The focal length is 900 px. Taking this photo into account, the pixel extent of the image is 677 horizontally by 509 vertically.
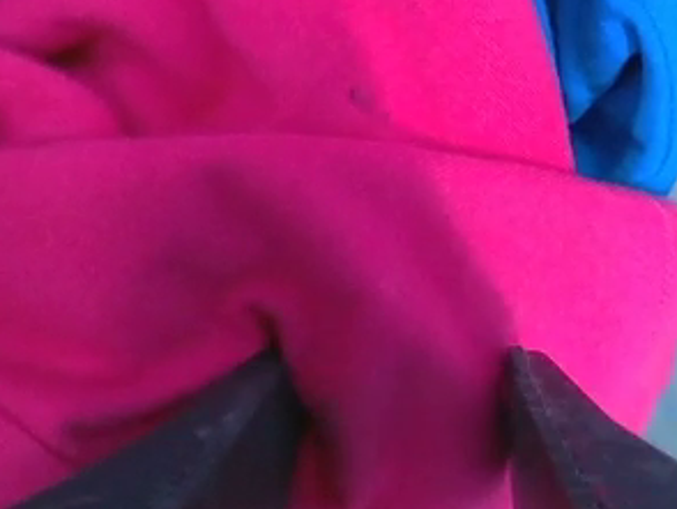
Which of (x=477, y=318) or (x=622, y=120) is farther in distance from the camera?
(x=622, y=120)

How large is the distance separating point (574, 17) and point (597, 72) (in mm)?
10

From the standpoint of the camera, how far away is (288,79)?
133mm

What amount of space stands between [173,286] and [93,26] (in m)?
0.042

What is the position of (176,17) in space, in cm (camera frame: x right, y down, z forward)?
(-2.4, -3.6, 13.9)

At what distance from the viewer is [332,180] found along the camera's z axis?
0.128 m

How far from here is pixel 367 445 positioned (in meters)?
0.133

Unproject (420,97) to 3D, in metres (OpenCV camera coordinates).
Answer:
(0.012, -0.023, 0.134)

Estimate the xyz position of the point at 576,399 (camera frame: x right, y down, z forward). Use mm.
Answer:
(31, 19, 113)

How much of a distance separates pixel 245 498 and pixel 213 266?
38 millimetres

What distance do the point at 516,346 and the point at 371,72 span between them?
0.152ft

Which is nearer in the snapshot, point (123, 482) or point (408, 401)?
point (123, 482)

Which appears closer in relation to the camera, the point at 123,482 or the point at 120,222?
the point at 123,482

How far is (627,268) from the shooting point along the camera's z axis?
0.143 m

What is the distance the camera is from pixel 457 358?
13.3 cm

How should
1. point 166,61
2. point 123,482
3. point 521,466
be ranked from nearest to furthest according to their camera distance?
point 123,482 → point 521,466 → point 166,61

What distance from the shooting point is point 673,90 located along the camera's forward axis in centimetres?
14.8

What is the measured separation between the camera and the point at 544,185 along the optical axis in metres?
0.136

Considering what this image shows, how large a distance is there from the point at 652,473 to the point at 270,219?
0.211 ft

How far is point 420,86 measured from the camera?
0.441 ft

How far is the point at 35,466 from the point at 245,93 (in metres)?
0.063

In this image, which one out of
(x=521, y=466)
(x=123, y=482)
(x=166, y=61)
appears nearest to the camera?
(x=123, y=482)

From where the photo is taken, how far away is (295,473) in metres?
0.140
